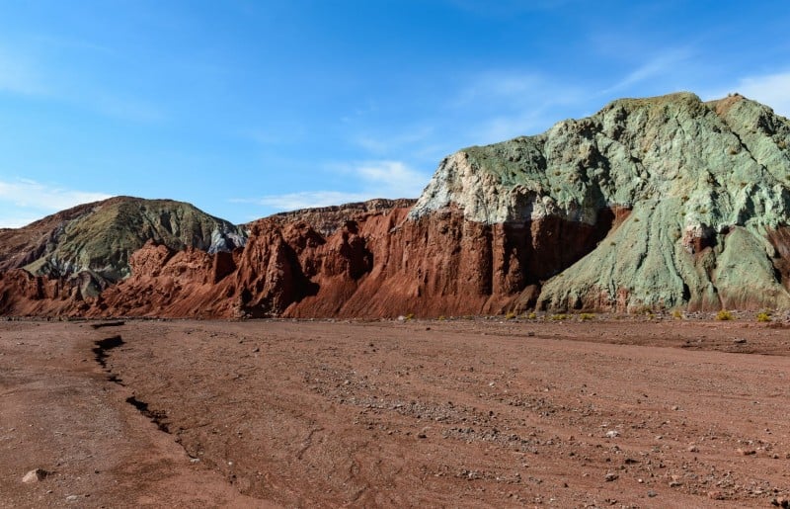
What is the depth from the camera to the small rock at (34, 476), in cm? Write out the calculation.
Edge pixels: (21, 479), (47, 472)
True size parallel to the image plane ≈ 38.3 cm
Size in the image = √((47 − 21)² + (479 − 472)²) = 27 px
Focal length ≈ 560 px
Depth = focal length × true size ÷ size in the image = 560 × 38.3 ÷ 27 = 794.4 cm
